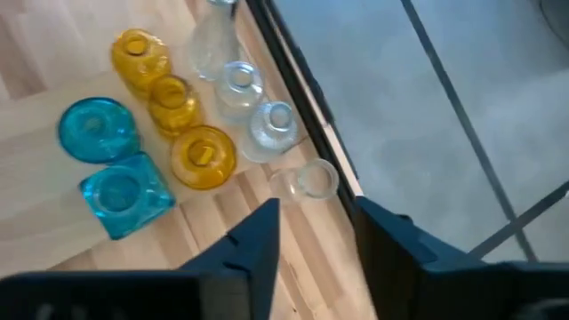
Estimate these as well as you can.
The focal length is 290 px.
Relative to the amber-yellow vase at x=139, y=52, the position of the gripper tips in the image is lower.
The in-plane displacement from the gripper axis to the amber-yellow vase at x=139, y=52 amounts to 17 cm left and 6 cm up.
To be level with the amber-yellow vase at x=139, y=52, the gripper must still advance 22 cm.
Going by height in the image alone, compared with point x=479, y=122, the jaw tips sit lower.
